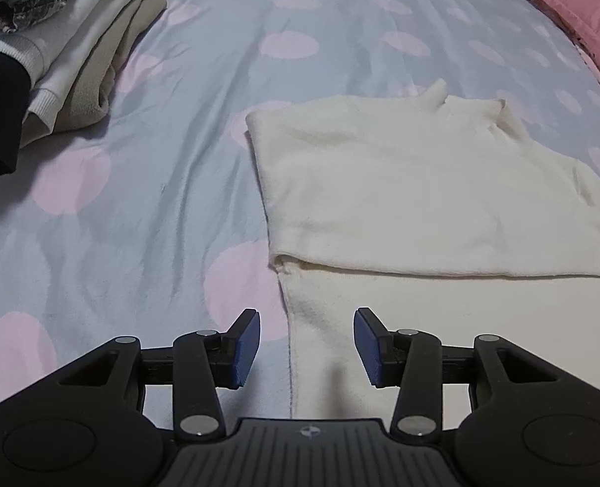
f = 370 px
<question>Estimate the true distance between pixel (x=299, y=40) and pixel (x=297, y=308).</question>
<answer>About 340 millimetres apart.</answer>
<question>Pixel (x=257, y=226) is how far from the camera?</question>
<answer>Roughly 264 millimetres.</answer>
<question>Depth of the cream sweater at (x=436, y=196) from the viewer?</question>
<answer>About 291 millimetres from the camera.</answer>
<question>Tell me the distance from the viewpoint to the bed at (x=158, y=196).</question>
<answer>261 millimetres or so.</answer>
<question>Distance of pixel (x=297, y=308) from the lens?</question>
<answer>Close to 229 millimetres.</answer>
